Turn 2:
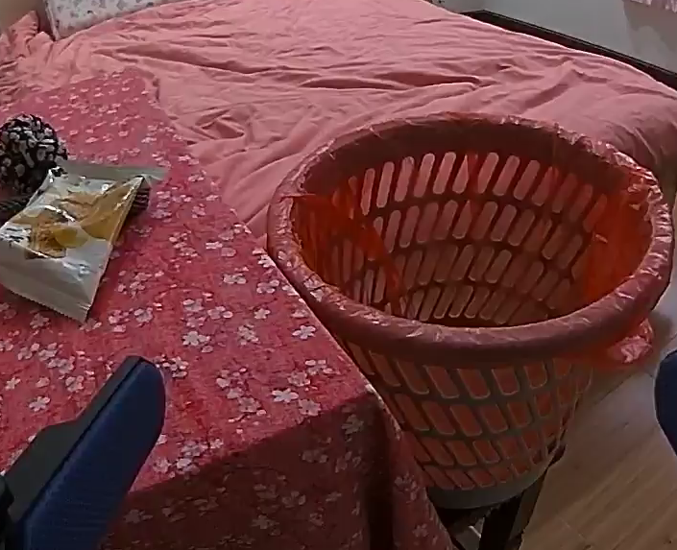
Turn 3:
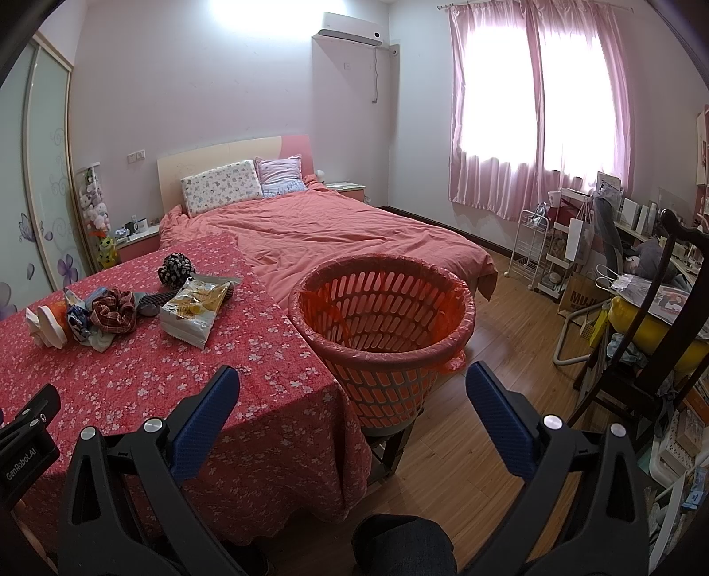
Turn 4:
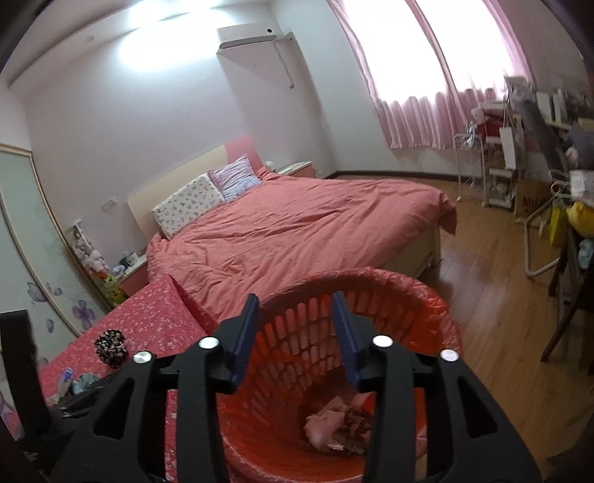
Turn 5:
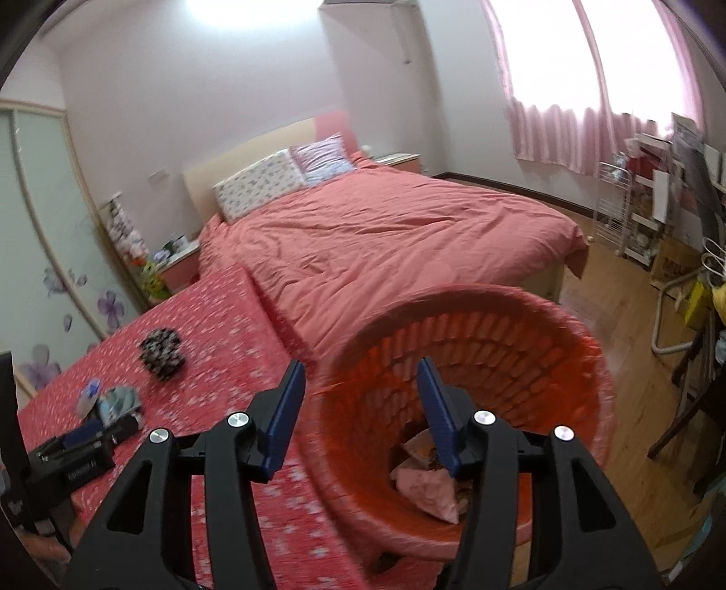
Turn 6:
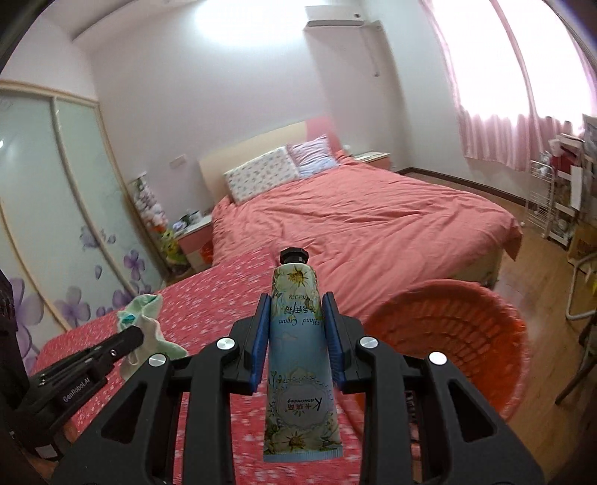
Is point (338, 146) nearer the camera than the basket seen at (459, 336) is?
No.

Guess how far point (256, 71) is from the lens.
Approximately 1817 millimetres.

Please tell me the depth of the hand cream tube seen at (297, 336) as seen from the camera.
Approximately 98 millimetres.

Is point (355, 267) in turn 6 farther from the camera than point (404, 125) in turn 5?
No.

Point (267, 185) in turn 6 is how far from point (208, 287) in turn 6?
Approximately 1647 millimetres.

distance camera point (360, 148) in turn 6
Approximately 2467 millimetres.

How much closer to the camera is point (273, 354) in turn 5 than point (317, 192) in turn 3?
1835 millimetres.

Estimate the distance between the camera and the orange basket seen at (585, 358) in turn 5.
Approximately 178 millimetres.

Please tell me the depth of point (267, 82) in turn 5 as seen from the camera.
Approximately 1653 millimetres.

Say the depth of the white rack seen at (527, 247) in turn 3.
Approximately 1959 millimetres.

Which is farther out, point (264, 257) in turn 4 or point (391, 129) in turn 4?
Point (391, 129) in turn 4.

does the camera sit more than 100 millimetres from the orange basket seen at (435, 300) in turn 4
Yes.

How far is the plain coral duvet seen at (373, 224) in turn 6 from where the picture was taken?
Approximately 1022 millimetres.

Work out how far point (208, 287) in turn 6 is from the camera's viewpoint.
Approximately 485 millimetres.

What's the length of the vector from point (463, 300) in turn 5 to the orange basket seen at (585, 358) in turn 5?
Approximately 145 millimetres.

